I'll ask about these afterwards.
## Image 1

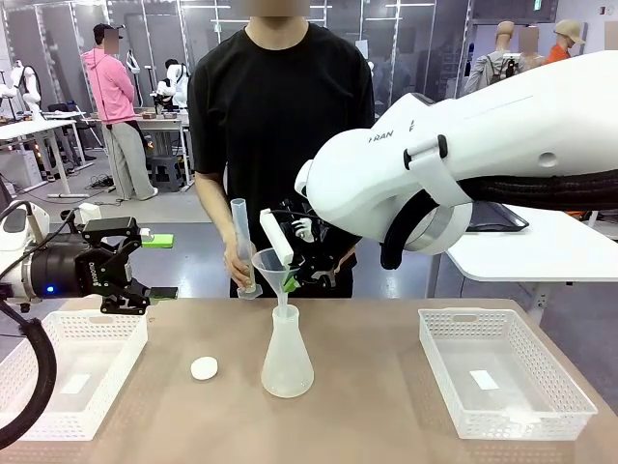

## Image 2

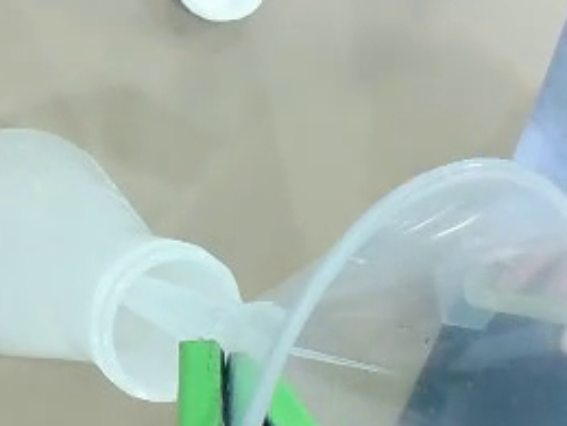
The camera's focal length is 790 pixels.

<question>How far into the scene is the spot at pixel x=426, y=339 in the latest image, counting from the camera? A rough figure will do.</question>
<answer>Estimated at 20 cm.</answer>
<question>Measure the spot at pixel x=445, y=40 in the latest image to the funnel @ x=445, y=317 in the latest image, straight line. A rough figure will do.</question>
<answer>It's about 36 cm.</answer>
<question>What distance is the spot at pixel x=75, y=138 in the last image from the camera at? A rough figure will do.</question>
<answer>Around 37 cm.</answer>
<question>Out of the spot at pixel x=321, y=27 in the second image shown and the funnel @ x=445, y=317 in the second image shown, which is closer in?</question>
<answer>That's the funnel @ x=445, y=317 in the second image shown.</answer>
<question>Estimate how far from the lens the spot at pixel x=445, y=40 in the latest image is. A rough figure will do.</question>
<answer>I'd estimate 51 cm.</answer>
